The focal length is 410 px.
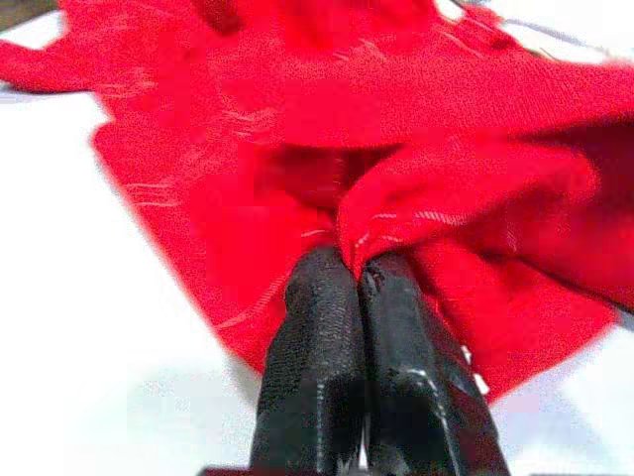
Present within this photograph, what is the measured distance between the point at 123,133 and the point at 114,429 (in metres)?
0.133

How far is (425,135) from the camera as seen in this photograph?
0.296 ft

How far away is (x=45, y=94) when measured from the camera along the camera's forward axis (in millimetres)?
286

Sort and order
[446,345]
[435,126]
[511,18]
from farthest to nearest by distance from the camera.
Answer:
[511,18]
[435,126]
[446,345]

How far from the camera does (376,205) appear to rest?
8.8 centimetres

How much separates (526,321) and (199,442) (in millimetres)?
101

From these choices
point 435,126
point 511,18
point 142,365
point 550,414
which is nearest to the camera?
point 435,126

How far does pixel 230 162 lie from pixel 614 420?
0.139 metres

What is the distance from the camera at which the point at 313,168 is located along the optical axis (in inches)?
4.51

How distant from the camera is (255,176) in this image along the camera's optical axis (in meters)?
0.131

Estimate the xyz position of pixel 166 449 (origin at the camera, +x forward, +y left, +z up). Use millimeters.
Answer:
(119, 46, -64)

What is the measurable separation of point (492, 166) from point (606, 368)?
0.244ft

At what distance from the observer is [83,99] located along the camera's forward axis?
27.0cm

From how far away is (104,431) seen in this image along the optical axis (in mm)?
125

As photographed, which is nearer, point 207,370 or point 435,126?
point 435,126

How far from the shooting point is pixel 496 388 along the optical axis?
0.356 ft

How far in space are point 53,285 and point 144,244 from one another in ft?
0.137

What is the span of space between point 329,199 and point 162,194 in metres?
0.072

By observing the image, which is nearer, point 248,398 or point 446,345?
point 446,345

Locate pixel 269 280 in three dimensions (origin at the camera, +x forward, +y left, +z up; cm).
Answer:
(12.0, 1.5, -1.3)

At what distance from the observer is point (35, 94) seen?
0.950 ft

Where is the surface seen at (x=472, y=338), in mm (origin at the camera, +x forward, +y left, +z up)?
(101, -38, -26)

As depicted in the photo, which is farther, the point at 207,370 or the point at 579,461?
the point at 207,370
